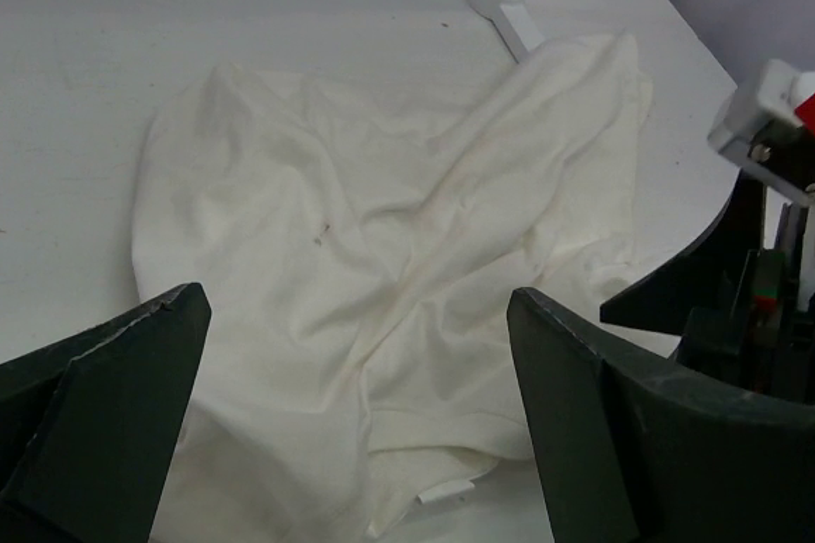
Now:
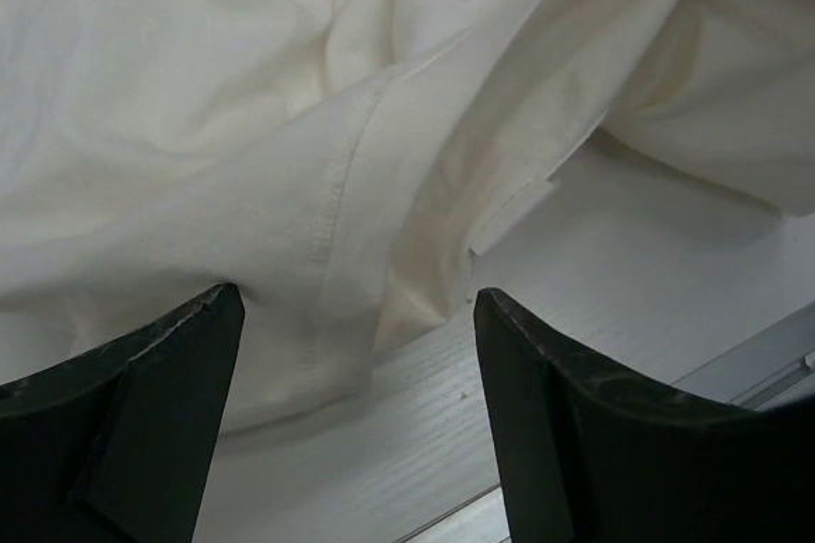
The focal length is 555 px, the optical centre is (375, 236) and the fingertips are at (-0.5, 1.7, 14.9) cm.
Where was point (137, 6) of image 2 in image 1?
[297, 250]
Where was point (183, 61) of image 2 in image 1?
[317, 288]
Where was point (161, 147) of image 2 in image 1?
[293, 337]
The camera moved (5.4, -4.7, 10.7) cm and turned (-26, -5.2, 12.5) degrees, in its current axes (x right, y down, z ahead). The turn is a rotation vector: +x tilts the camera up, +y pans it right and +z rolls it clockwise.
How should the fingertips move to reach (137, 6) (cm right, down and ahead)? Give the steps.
Same point in image 1: (297, 250)
Lens distortion: small
With the camera's turn undone = (297, 250) rotated by (26, 5.2, -12.5) degrees = (319, -1)
Parallax in x = 319 - 137 = 182 px
Pixels from centre = 319 - 375 = -56 px
Depth = (focal length * move right - pixels from centre * move ahead) / parallax = (555 * 5.4 - (-56) * 10.7) / 182 = (2997 - (-599.2)) / 182 = 3596.2 / 182 = 19.8 cm
Right of the camera = (x - centre x) * depth / focal length = (137 - 375) * 19.8 / 555 = -8.5 cm
Down from the camera = (y - centre y) * depth / focal length = (6 - 236) * 19.8 / 555 = -8.2 cm
From the fingertips = (right, down, depth) - fingertips = (-8.5, -8.2, 19.8) - (-0.5, 1.7, 14.9) = (-8.0, -9.9, 4.9) cm
Would the fingertips close on that exact spot? no
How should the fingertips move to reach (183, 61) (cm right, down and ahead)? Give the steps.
Same point in image 1: (317, 288)
Lens distortion: small
With the camera's turn undone = (317, 288) rotated by (26, 5.2, -12.5) degrees = (351, 36)
Parallax in x = 351 - 183 = 168 px
Pixels from centre = 351 - 375 = -24 px
Depth = (focal length * move right - pixels from centre * move ahead) / parallax = (555 * 5.4 - (-24) * 10.7) / 168 = (2997 - (-256.8)) / 168 = 3253.8 / 168 = 19.4 cm
Right of the camera = (x - centre x) * depth / focal length = (183 - 375) * 19.4 / 555 = -6.7 cm
Down from the camera = (y - centre y) * depth / focal length = (61 - 236) * 19.4 / 555 = -6.1 cm
From the fingertips = (right, down, depth) - fingertips = (-6.7, -6.1, 19.4) - (-0.5, 1.7, 14.9) = (-6.2, -7.8, 4.5) cm
Would the fingertips close on that exact spot? no
